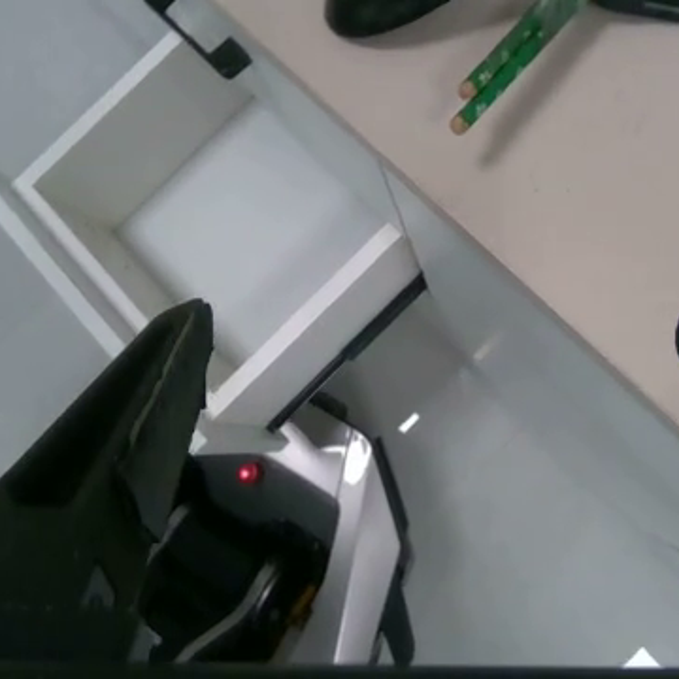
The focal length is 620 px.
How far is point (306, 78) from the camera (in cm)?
28.3
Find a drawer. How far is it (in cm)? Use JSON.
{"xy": [176, 206], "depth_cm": 72.8}
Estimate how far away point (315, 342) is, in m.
0.597
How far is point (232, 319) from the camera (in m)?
0.694
